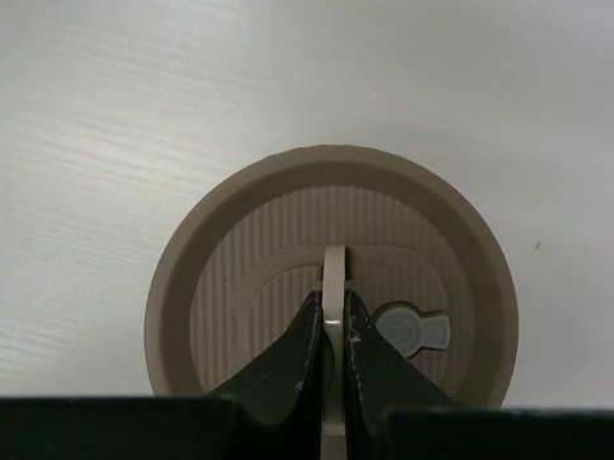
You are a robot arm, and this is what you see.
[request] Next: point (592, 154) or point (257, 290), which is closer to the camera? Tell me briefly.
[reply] Point (257, 290), I think.
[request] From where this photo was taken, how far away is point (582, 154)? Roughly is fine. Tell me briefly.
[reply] Its depth is about 23 cm.
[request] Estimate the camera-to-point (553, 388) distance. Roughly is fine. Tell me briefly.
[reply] The camera is 23 cm from point (553, 388).
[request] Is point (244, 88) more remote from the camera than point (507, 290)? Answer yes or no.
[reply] yes
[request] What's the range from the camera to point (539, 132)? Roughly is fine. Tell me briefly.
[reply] Approximately 23 cm.
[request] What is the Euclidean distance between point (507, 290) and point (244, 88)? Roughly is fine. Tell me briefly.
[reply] Somewhere around 14 cm.
